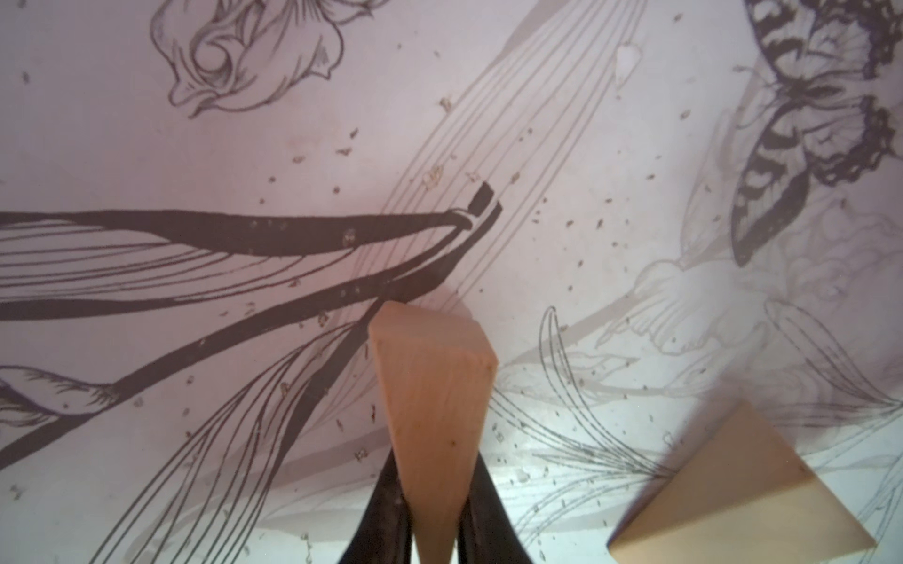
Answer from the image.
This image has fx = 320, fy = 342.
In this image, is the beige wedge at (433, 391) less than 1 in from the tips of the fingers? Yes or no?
No
